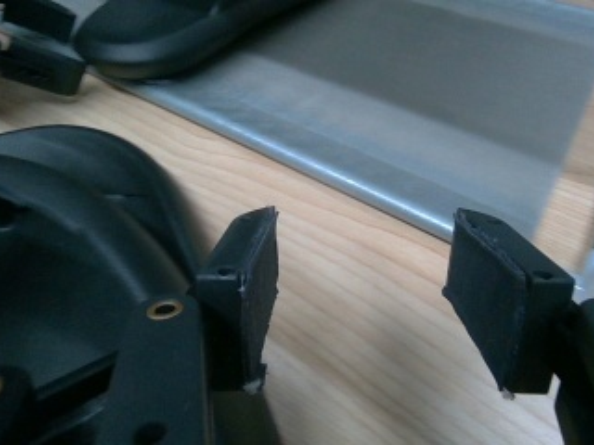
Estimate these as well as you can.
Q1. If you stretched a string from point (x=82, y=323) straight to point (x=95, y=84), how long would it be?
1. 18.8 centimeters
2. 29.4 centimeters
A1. 1

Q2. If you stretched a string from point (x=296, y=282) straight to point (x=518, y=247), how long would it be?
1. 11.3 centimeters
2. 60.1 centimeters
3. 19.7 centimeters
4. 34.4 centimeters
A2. 1

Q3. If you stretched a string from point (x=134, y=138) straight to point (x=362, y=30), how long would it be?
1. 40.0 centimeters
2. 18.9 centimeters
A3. 2

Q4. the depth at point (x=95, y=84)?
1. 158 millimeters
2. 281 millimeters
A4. 2

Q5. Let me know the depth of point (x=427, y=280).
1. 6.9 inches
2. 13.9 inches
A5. 1

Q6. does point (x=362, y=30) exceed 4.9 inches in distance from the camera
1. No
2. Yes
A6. 2

